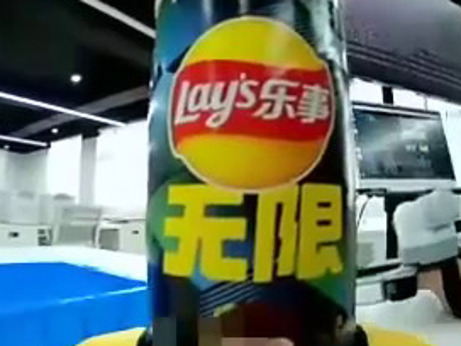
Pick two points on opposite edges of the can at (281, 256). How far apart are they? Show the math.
True size ~ 5.0 cm
Endpoints: (148, 256), (355, 256)
Apparent size = 355 - 148 = 207 px
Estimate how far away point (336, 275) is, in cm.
7.9
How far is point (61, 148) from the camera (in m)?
5.960
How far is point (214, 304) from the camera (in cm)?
7.2
